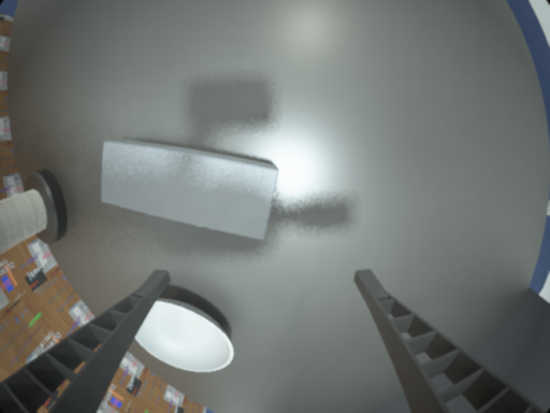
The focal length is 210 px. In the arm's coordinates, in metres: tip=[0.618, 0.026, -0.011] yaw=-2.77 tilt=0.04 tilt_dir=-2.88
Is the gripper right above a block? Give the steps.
Block: pixel (189, 186)
Going straight down, the gripper lands at: (261, 231)
Gap right in the image ≈ -0.041 m
Gap up in the image ≈ 0.045 m
Image right, in the arm's axes = (cos(yaw), sin(yaw)) = (cos(-2.77), sin(-2.77)) = (-0.932, -0.363)
Image up, in the arm's axes = (-sin(yaw), cos(yaw)) = (0.363, -0.932)
Move = gap right · image right + gap up · image up = -0.041 · (-0.932, -0.363) + 0.045 · (0.363, -0.932) = (0.055, -0.027) m
Target = tip + move = (0.618, 0.026) + (0.055, -0.027) = (0.673, -0.001) m
Length of the move = √(0.055² + (-0.027)²) = 0.061 m
Lined up (within 0.02 m)? 0.061 ≥ 0.02, so no
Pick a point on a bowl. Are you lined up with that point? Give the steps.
Bowl: pixel (185, 337)
Going straight down, the gripper lands at: (261, 231)
Gap right in the image ≈ -0.098 m
Gap up in the image ≈ -0.133 m
Image right, in the arm's axes = (cos(yaw), sin(yaw)) = (cos(-2.77), sin(-2.77)) = (-0.932, -0.363)
Image up, in the arm's axes = (-sin(yaw), cos(yaw)) = (0.363, -0.932)
Move = gap right · image right + gap up · image up = -0.098 · (-0.932, -0.363) + (-0.133) · (0.363, -0.932) = (0.043, 0.160) m
Target = tip + move = (0.618, 0.026) + (0.043, 0.160) = (0.661, 0.186) m
Length of the move = √(0.043² + 0.160²) = 0.166 m
Lined up (within 0.02 m)? 0.166 ≥ 0.02, so no
